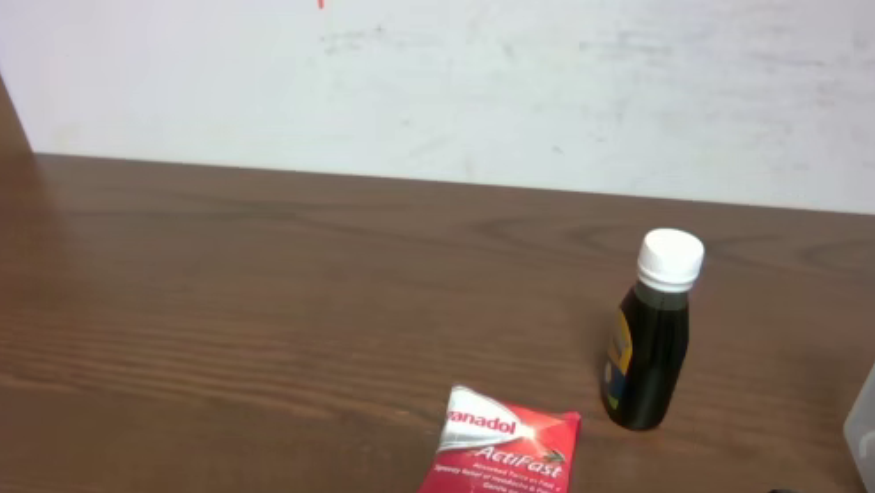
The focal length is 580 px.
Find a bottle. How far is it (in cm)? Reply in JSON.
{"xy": [649, 339], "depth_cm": 29.0}
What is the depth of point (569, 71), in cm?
51.3
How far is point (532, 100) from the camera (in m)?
0.531
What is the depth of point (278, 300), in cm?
42.1
